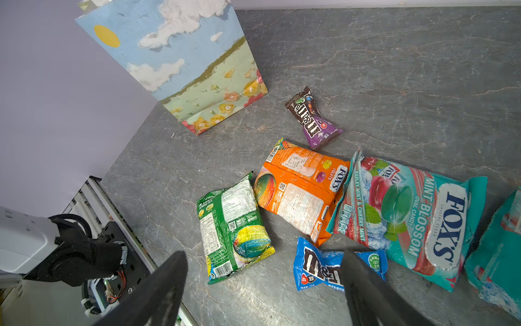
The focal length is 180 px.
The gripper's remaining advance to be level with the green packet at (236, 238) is one hundred forty-eight millimetres.
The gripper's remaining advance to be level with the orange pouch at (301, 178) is one hundred eighty-eight millimetres.
